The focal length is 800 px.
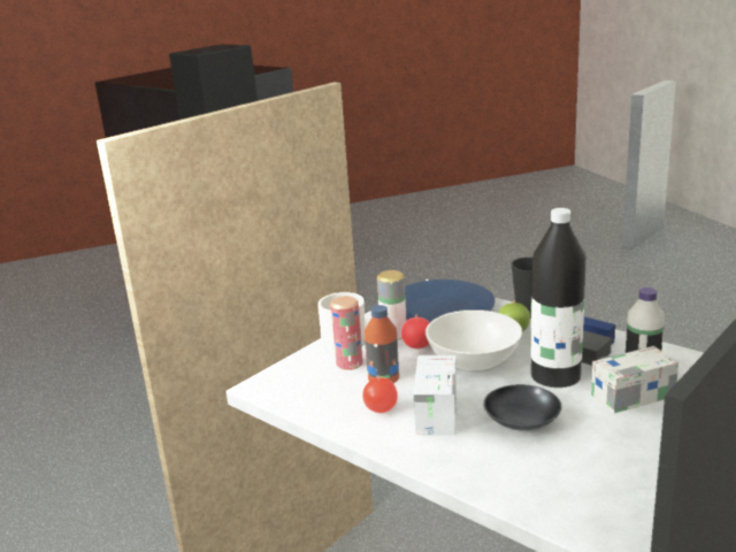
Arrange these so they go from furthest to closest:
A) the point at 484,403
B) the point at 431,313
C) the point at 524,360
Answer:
the point at 431,313 → the point at 524,360 → the point at 484,403

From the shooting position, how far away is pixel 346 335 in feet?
4.829

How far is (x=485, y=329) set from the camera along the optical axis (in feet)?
5.111

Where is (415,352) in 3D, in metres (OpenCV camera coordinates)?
(0.093, 0.148, 1.554)

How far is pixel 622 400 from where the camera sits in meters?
1.313

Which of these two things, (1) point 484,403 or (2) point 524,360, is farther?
(2) point 524,360

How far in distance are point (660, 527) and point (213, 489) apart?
115.9 cm

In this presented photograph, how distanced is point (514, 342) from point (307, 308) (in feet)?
2.144

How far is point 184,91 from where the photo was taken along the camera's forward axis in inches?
101.05

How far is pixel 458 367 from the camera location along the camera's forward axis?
4.784 feet

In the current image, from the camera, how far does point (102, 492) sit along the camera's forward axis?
251.0 cm

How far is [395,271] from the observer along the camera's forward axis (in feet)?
5.200

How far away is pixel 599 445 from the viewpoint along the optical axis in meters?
1.239

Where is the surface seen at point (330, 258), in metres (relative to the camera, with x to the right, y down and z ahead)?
(-0.092, -0.044, 1.969)

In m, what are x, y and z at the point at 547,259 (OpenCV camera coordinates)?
(0.297, -0.027, 1.320)

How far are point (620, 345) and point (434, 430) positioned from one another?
459 mm

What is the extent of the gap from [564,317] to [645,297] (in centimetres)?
15.6

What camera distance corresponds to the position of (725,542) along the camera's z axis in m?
1.147

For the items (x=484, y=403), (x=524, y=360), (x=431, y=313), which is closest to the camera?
(x=484, y=403)

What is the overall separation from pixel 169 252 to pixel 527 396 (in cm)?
75.1

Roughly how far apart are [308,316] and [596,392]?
806 millimetres
